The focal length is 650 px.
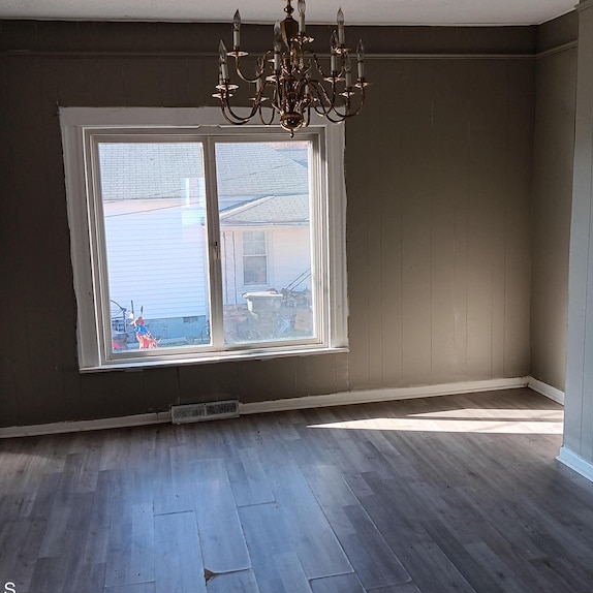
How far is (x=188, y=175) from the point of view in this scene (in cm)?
435

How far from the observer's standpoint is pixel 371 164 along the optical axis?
4.47 metres

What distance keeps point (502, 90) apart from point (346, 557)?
3.38 metres

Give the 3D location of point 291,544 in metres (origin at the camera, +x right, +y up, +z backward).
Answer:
(-0.02, -1.09, -2.86)

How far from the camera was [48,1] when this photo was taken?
3.56 m

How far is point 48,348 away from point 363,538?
2.42 m

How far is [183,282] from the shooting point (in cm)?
442

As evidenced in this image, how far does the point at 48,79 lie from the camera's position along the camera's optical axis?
3972mm

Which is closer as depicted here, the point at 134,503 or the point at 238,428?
the point at 134,503

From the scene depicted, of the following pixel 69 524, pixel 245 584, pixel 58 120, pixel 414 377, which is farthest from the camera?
pixel 414 377

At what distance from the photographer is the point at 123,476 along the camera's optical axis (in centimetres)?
359

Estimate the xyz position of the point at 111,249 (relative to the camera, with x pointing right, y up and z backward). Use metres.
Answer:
(-1.22, 0.31, -4.30)

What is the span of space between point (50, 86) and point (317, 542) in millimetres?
3070

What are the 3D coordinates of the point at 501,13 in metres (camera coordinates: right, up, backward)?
(1.32, 1.82, -4.18)

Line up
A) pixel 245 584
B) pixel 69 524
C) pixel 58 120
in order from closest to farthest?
1. pixel 245 584
2. pixel 69 524
3. pixel 58 120

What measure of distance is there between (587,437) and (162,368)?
261 cm

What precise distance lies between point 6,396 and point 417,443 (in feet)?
8.57

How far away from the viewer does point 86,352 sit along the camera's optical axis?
4258 millimetres

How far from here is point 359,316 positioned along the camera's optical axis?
15.1ft

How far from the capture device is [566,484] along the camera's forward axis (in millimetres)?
3355

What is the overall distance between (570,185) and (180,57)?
2691 mm

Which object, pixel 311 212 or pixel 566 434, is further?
pixel 311 212

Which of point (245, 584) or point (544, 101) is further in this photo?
point (544, 101)
